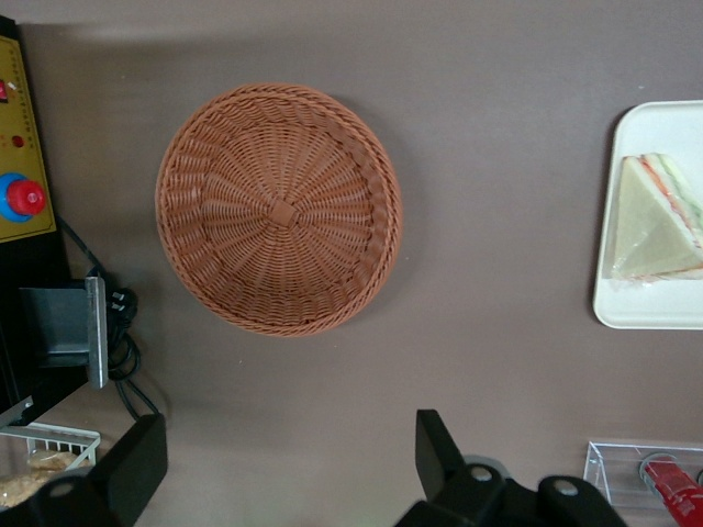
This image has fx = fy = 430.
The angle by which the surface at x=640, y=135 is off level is 2 deg.
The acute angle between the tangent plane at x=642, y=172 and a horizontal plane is 6 deg.
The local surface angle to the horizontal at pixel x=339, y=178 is 1 deg.
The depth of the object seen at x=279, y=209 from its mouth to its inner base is 4.4 cm.
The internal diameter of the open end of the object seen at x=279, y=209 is 27.5 cm.
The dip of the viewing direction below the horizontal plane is 74 deg.
